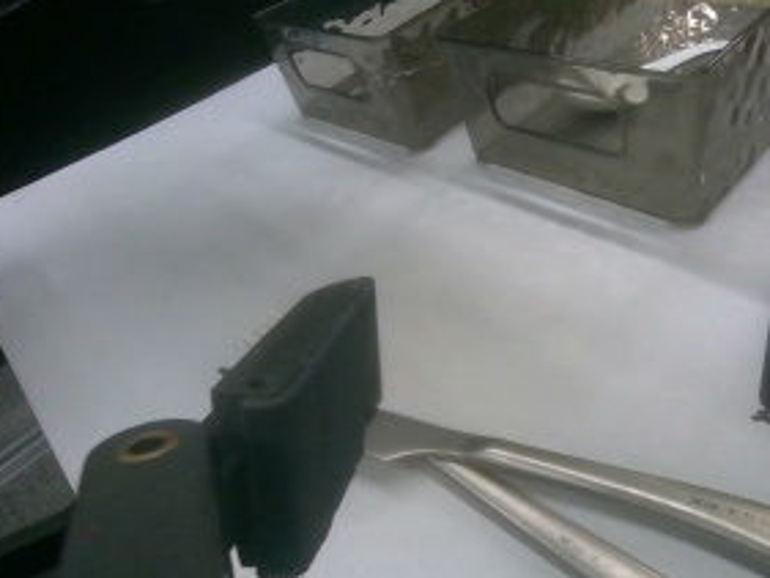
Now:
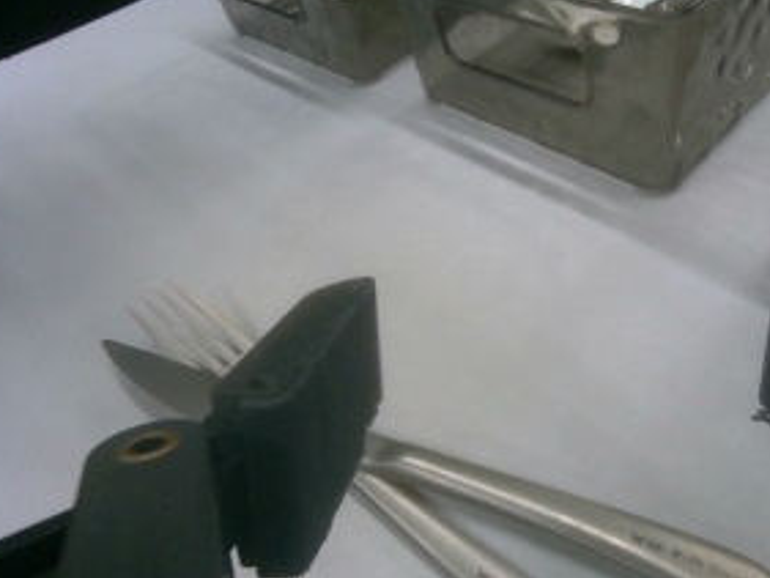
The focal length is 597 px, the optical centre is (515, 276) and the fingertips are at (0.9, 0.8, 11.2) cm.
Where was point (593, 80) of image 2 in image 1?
[626, 133]
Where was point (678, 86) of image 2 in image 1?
[699, 134]
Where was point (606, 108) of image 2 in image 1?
[639, 156]
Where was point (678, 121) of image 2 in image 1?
[701, 163]
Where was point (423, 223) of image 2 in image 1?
[481, 261]
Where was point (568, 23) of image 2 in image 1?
[604, 86]
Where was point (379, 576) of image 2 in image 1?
[473, 548]
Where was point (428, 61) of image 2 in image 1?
[478, 127]
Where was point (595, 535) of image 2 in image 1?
[660, 502]
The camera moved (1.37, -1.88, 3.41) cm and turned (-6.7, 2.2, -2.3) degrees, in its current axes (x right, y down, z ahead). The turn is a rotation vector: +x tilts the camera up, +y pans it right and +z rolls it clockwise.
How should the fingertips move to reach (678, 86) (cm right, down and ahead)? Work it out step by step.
In image 1: (699, 134)
Lens distortion: small
With the camera's turn undone = (699, 134) rotated by (6.7, -2.2, 2.3) degrees = (687, 67)
Parallax in y = 67 - 86 = -19 px
Pixels from centre = 67 - 276 = -209 px
Depth = (focal length * move down - pixels from centre * move ahead) / parallax = (597 * (-1.88) - (-209) * 3.41) / (-19) = (-1122.36 - (-712.69)) / (-19) = -409.67 / (-19) = 21.6 cm
Right of the camera = (x - centre x) * depth / focal length = (678 - 515) * 21.6 / 597 = 5.9 cm
Down from the camera = (y - centre y) * depth / focal length = (86 - 276) * 21.6 / 597 = -6.9 cm
From the fingertips = (right, down, depth) - fingertips = (5.9, -6.9, 21.6) - (0.9, 0.8, 11.2) = (5.0, -7.7, 10.4) cm
Between the fingers? no
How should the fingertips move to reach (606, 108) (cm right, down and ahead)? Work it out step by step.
In image 1: (639, 156)
Lens distortion: small
With the camera's turn undone = (639, 156) rotated by (6.7, -2.2, 2.3) degrees = (625, 87)
Parallax in y = 87 - 108 = -21 px
Pixels from centre = 87 - 276 = -189 px
Depth = (focal length * move down - pixels from centre * move ahead) / parallax = (597 * (-1.88) - (-189) * 3.41) / (-21) = (-1122.36 - (-644.49)) / (-21) = -477.87 / (-21) = 22.8 cm
Right of the camera = (x - centre x) * depth / focal length = (606 - 515) * 22.8 / 597 = 3.5 cm
Down from the camera = (y - centre y) * depth / focal length = (108 - 276) * 22.8 / 597 = -6.4 cm
From the fingertips = (right, down, depth) - fingertips = (3.5, -6.4, 22.8) - (0.9, 0.8, 11.2) = (2.6, -7.2, 11.6) cm
Between the fingers? no
